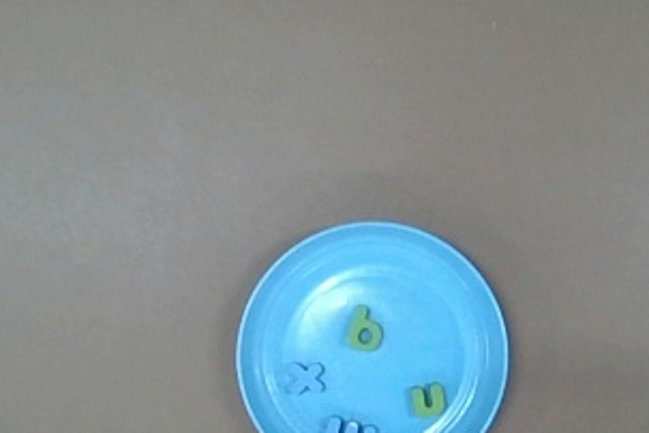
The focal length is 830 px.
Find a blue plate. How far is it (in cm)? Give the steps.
Position in the image: (444, 284)
Opposite edges: (236, 356), (508, 356)
Apparent size = 508 − 236 = 272 px
True size ≈ 20.0 cm
Depth = focal length × true size ÷ apparent size = 830 × 20.0 ÷ 272 = 61.0 cm
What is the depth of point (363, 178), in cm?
62.8
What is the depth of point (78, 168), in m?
0.622
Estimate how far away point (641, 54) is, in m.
0.629
